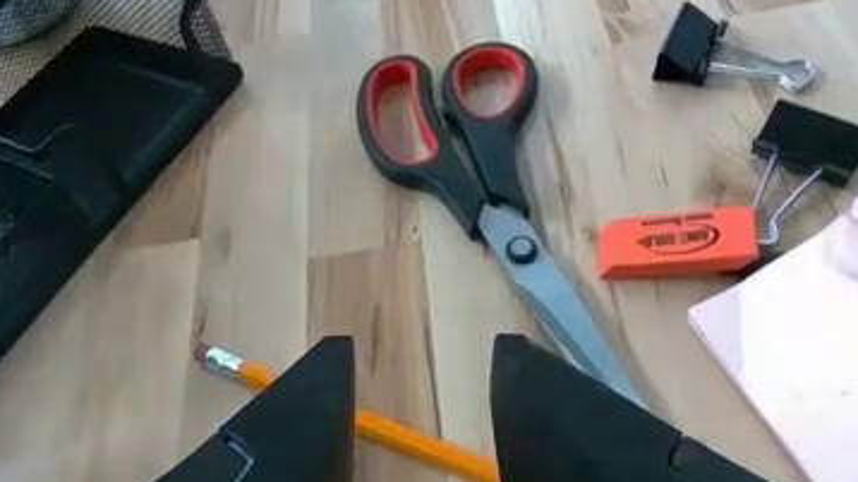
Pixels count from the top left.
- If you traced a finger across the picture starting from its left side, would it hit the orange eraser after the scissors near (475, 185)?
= yes
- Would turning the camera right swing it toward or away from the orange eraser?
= toward
